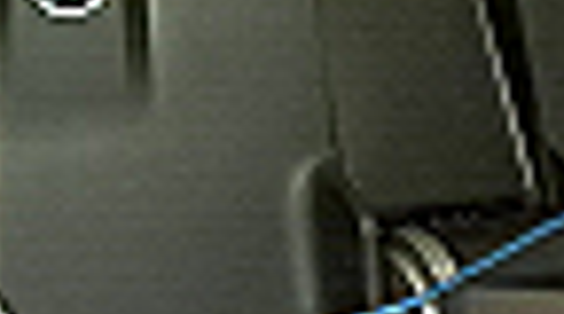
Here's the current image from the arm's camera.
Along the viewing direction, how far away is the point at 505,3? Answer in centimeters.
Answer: 60cm
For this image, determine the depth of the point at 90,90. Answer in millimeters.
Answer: 467mm
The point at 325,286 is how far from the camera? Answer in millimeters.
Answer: 473mm
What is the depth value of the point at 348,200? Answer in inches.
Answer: 19in
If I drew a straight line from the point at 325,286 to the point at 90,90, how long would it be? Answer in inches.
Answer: 8in
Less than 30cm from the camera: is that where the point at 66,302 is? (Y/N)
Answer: N
